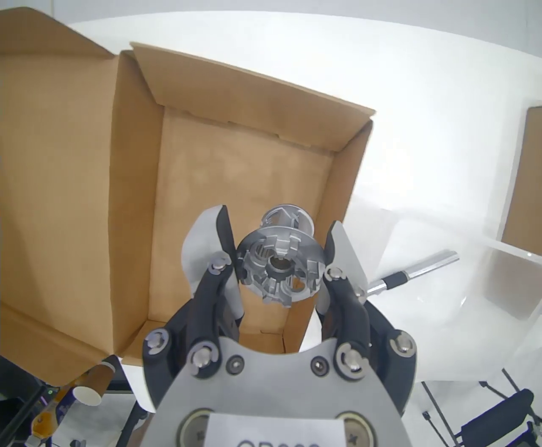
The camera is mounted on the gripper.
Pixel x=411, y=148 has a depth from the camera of 10.2 inches.
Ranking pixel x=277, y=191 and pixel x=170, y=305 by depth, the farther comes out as pixel x=170, y=305.
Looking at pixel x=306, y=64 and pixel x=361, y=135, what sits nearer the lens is pixel x=361, y=135.
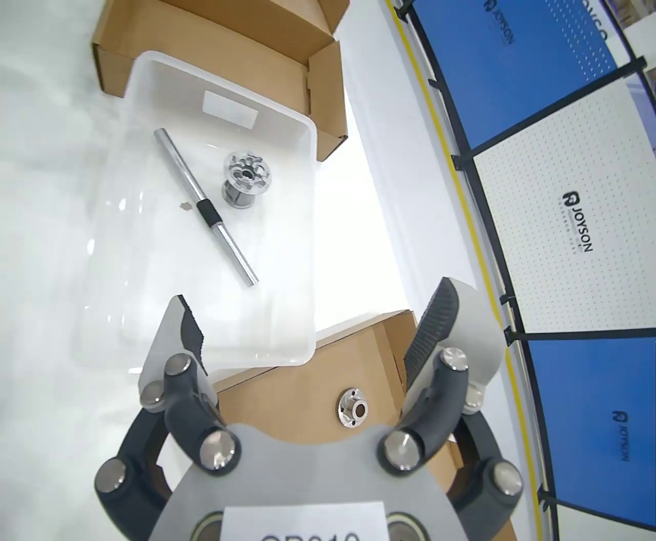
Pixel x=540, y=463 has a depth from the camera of 60.5 inches.
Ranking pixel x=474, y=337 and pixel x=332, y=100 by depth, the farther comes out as pixel x=332, y=100.
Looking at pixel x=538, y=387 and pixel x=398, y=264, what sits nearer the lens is pixel x=398, y=264.
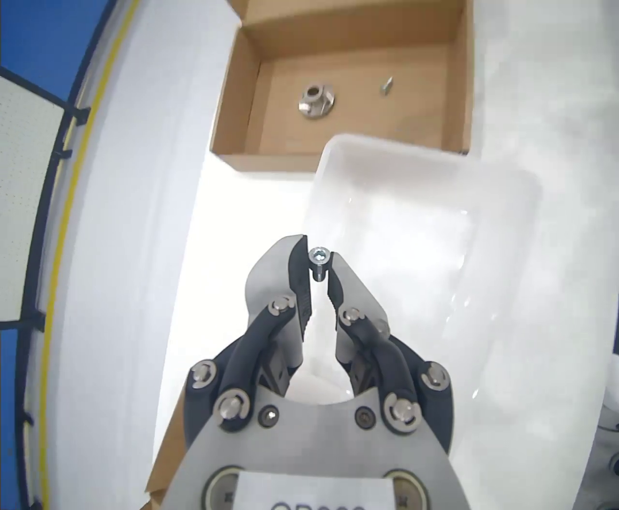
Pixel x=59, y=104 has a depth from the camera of 52.1 inches.
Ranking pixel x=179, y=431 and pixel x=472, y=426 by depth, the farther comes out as pixel x=179, y=431.
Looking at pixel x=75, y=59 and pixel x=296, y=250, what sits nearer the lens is pixel x=296, y=250.
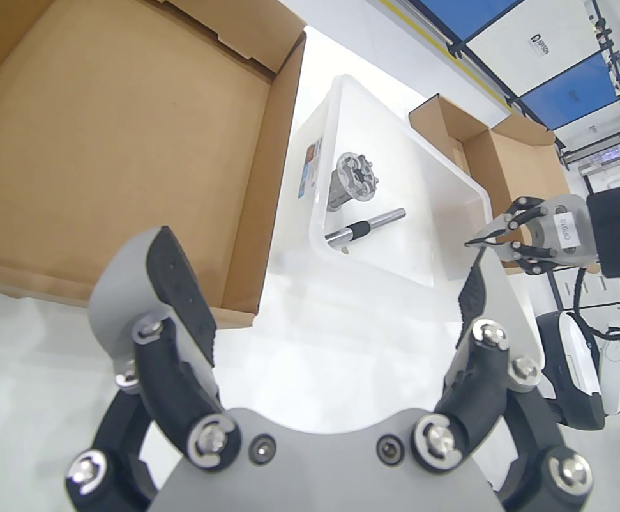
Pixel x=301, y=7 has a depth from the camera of 54.6 inches.
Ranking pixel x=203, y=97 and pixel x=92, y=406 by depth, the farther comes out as pixel x=203, y=97.
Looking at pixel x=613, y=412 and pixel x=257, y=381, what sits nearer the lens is pixel x=257, y=381.
